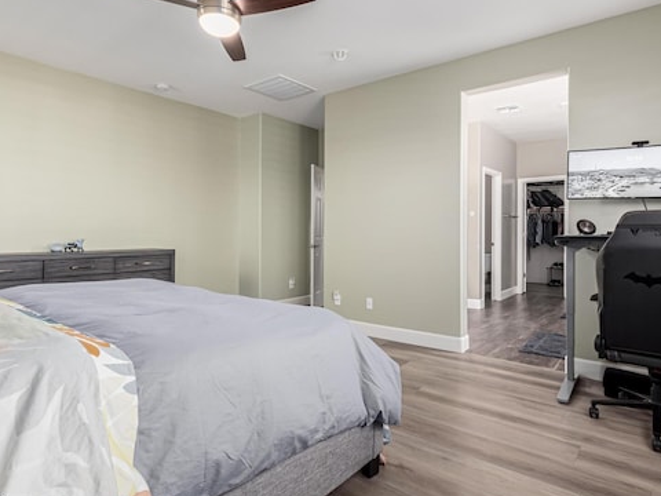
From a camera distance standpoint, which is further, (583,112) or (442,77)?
(442,77)

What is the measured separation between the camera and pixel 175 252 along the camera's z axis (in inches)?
195

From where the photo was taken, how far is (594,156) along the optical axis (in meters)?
2.90

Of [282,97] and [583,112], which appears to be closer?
[583,112]

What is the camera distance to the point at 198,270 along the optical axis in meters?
5.41

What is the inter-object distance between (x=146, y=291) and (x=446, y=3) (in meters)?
2.73

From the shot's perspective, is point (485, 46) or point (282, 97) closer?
point (485, 46)

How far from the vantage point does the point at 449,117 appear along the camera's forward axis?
12.4 feet

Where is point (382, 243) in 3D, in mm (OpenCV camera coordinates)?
(555, -56, 4321)

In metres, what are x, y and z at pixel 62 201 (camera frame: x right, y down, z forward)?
(-2.64, -0.46, 4.19)

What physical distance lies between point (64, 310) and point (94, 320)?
11.3 inches

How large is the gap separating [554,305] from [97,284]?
5.91m

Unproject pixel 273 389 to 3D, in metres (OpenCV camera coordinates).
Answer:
(-0.19, 0.47, 1.41)

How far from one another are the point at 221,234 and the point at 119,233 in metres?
1.34

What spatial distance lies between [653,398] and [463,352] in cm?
171

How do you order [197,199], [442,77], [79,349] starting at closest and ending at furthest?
[79,349] < [442,77] < [197,199]

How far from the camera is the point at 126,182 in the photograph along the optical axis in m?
4.65

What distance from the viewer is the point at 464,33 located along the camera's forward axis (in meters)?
3.20

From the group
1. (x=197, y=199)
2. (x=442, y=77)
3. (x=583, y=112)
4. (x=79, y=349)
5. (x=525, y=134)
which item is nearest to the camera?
(x=79, y=349)

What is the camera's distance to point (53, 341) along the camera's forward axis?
1.11 m

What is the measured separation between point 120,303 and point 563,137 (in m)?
7.18

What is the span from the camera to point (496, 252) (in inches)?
260

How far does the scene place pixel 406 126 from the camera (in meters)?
4.09
